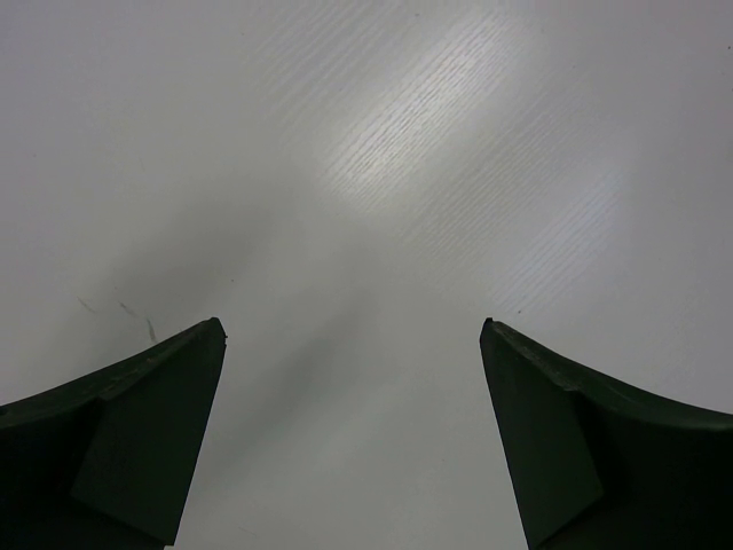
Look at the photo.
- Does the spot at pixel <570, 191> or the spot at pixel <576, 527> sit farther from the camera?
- The spot at pixel <570, 191>, by depth.
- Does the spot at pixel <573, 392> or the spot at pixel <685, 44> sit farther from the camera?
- The spot at pixel <685, 44>, by depth.
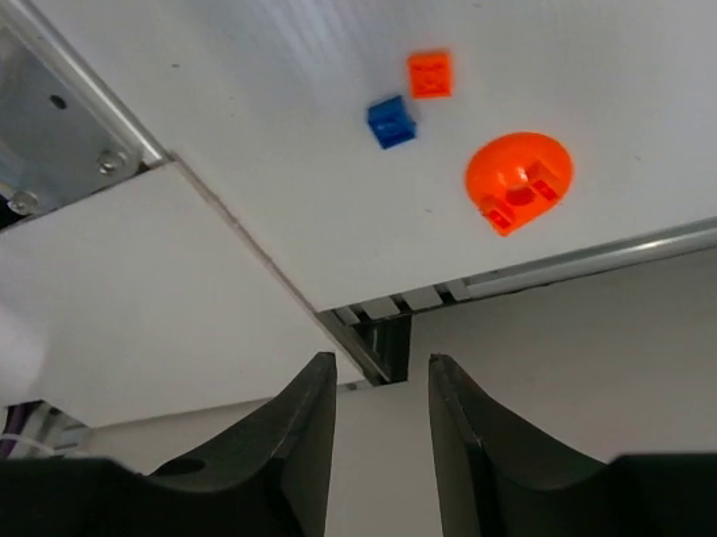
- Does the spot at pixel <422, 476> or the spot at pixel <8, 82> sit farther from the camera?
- The spot at pixel <422, 476>, by depth.
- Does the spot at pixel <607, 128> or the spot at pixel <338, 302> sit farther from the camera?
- The spot at pixel <338, 302>, by depth.
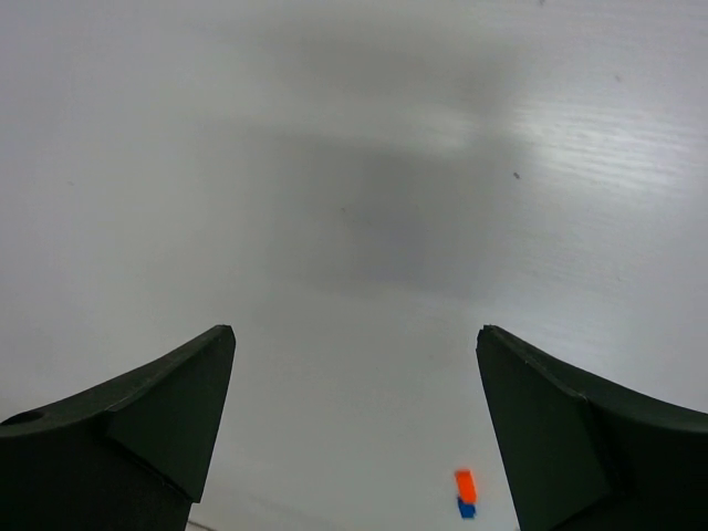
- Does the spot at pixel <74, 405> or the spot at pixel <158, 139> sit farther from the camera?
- The spot at pixel <158, 139>, by depth.
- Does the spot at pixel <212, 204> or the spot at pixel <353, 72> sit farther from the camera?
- The spot at pixel <212, 204>, by depth.
